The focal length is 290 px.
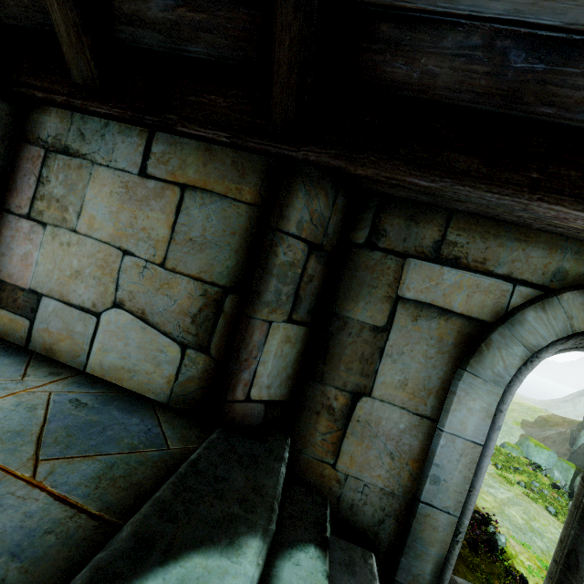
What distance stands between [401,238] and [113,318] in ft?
5.73

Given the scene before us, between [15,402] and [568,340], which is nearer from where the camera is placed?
[15,402]

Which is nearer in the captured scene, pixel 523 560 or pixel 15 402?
pixel 15 402

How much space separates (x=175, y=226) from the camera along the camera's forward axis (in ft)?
5.43

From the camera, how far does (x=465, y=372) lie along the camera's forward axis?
1.61 metres

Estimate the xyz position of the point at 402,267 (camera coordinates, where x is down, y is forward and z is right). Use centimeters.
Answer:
(-14, 169, 64)

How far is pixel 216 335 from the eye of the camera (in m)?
1.61

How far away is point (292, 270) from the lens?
5.21ft

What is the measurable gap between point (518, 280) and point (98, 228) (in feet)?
7.92

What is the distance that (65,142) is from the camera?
70.1 inches

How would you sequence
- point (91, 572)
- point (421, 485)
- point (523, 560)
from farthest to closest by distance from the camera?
point (523, 560) > point (421, 485) > point (91, 572)

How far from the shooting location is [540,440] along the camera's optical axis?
53406 millimetres

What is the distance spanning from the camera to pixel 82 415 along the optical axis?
1.35m

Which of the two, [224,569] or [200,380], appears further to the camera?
[200,380]

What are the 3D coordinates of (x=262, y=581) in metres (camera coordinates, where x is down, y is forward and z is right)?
(1.07, 1.08, -0.11)

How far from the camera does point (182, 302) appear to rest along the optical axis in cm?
164

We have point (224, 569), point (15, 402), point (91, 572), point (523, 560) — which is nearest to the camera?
point (91, 572)

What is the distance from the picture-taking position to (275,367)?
166 cm

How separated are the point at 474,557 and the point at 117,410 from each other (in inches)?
915

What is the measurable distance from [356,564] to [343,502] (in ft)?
0.92

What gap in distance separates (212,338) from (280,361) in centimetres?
40

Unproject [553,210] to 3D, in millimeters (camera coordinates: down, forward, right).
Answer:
(-356, 1273, 1140)

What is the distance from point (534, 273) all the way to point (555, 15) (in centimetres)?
110
